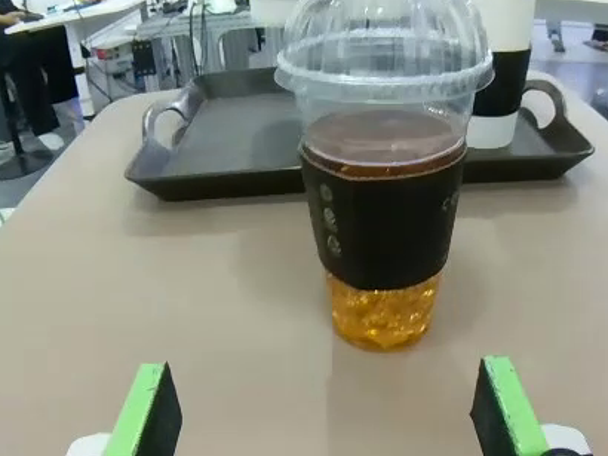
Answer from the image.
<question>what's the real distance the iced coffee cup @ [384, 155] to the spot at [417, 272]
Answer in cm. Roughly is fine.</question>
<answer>Estimated: 6 centimetres.</answer>
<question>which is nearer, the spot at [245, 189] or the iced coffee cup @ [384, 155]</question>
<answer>The iced coffee cup @ [384, 155] is in front.</answer>
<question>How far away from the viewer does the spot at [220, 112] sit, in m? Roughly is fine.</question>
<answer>About 0.60 metres.</answer>
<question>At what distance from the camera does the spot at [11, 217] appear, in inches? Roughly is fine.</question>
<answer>Depth: 17 inches.</answer>
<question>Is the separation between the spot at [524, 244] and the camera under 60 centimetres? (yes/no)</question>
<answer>yes</answer>
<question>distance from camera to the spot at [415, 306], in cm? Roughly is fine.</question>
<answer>Looks like 26 centimetres.</answer>
